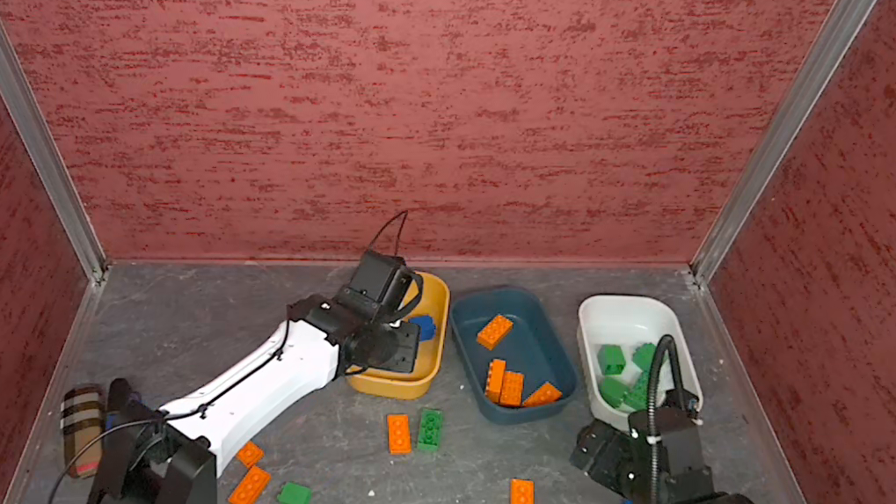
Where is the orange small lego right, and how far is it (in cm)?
(512, 394), 104.1 cm
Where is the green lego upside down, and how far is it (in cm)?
(432, 420), 100.3 cm
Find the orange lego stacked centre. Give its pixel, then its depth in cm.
(494, 376), 104.7 cm
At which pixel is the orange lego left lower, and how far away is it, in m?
(246, 493), 0.936 m
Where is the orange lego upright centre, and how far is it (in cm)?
(400, 438), 99.4 cm
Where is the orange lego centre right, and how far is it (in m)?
(547, 393), 1.043 m
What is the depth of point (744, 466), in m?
0.97
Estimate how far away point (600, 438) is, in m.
0.78
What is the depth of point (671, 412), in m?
0.67
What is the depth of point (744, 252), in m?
1.17
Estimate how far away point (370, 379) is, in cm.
99.8
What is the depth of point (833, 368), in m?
0.94
